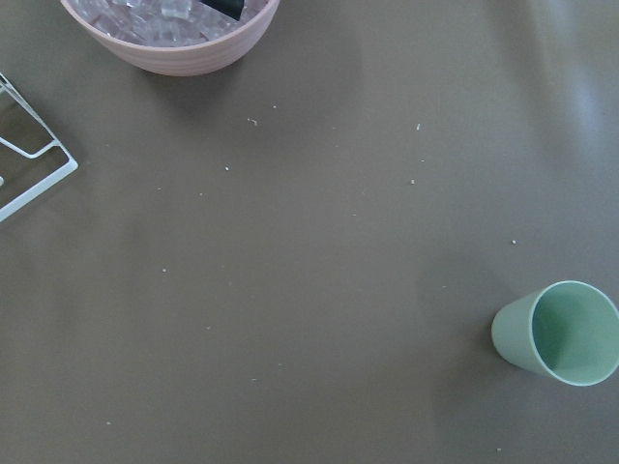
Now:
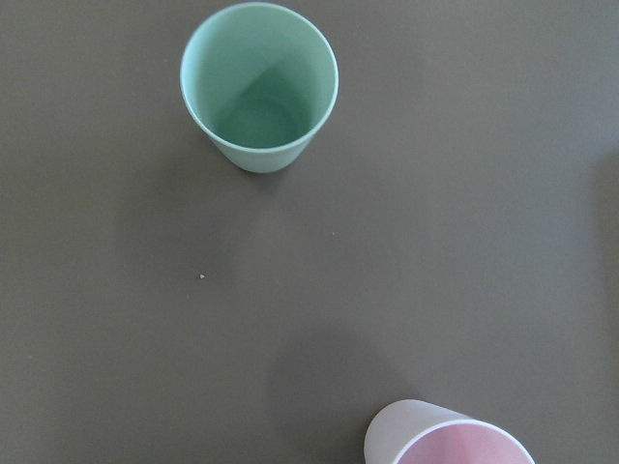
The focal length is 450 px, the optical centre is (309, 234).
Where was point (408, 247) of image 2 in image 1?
out of view
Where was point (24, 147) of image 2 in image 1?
[366, 364]
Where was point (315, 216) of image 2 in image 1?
[569, 392]
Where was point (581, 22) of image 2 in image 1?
out of view
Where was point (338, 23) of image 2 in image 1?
[555, 245]
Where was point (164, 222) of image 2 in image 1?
[469, 410]
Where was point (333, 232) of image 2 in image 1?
[583, 403]
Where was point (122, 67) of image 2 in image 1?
[419, 296]
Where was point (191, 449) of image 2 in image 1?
out of view
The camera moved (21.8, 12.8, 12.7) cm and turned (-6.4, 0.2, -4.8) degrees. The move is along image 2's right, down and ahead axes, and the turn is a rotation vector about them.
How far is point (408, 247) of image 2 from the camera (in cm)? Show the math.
Same point in image 1: out of view, so can't triangulate
Depth by eye ~ 29.6 cm
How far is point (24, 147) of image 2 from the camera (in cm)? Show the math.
Same point in image 1: (366, 364)
Lens distortion: small
With the camera's turn undone = (366, 364) rotated by (6.4, -0.2, 4.8) degrees = (354, 315)
Shift in x = 354 - 24 = 330 px
Pixels from centre = 354 - 309 = 45 px
Depth = (focal length * move right - pixels from centre * move ahead) / shift = (450 * 21.8 - 45 * 12.7) / 330 = (9810 - 571.5) / 330 = 9238.5 / 330 = 28.0 cm
